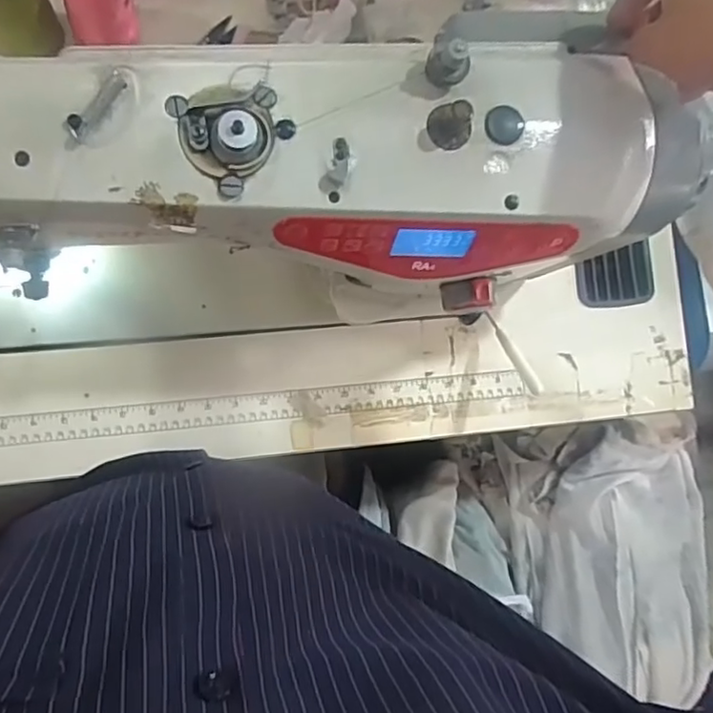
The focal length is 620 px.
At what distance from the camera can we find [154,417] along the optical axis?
542 millimetres

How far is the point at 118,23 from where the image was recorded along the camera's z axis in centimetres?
50.6

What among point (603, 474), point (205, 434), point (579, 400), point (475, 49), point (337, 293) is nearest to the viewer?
point (475, 49)

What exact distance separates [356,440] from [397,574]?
11.26 inches

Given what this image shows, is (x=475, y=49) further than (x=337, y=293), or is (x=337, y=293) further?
(x=337, y=293)

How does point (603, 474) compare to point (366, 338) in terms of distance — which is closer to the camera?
point (366, 338)

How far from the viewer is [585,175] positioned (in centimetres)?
40.9

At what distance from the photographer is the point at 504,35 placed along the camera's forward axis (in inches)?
17.11

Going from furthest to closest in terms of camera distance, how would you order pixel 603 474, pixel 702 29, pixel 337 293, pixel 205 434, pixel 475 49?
pixel 603 474 > pixel 205 434 > pixel 337 293 > pixel 475 49 > pixel 702 29

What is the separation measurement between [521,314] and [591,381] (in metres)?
0.10

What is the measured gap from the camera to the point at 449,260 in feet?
1.40

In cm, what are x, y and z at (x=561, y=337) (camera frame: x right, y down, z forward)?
(19.8, -1.8, 63.6)

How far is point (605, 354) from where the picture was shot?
644 mm

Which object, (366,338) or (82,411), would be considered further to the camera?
(366,338)

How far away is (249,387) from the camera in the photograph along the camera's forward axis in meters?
0.56

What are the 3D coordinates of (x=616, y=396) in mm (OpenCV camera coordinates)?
(253, 40, 644)

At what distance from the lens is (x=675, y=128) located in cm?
42.6

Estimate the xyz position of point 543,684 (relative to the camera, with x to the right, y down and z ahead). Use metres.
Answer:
(0.067, 0.119, 0.229)

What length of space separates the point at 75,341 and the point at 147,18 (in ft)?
1.01

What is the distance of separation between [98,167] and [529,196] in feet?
0.83

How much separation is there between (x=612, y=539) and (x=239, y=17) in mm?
710

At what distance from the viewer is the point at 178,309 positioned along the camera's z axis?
1.822 feet

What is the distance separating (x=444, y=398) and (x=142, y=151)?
0.37 meters
